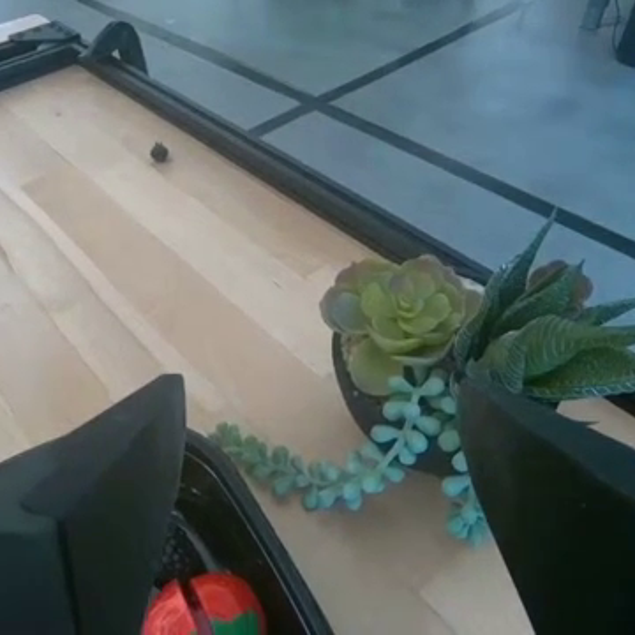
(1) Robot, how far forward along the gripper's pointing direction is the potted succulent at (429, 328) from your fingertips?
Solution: Roughly 12.5 cm.
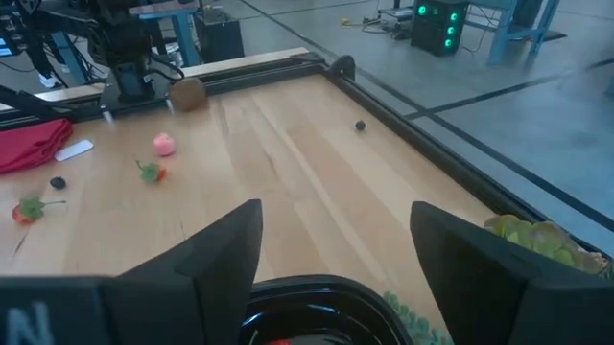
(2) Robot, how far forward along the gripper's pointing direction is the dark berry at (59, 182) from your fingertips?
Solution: Roughly 27.7 cm.
